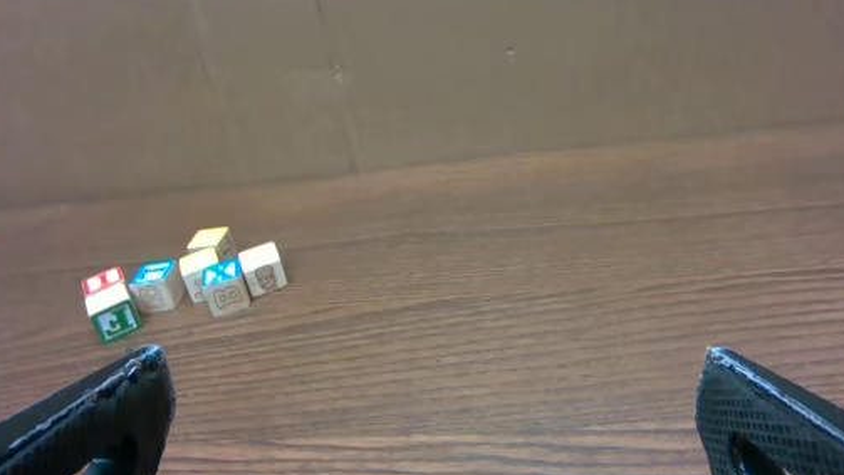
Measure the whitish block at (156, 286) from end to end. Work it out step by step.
Physical size ≈ 4.2 cm
Edges: (151, 261), (161, 311)
Apparent size = √((161 − 151)² + (311 − 261)²) = 51 px
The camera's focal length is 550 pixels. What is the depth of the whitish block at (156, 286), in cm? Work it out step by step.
Distance = focal length × physical size ÷ apparent size = 550 × 4.2 ÷ 51 = 45.3 cm
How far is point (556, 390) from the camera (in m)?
0.32
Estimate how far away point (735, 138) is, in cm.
58.1
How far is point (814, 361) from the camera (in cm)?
30.9
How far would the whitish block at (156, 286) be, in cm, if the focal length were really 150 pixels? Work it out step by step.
Distance = focal length × physical size ÷ apparent size = 150 × 4.2 ÷ 51 = 12.4 cm
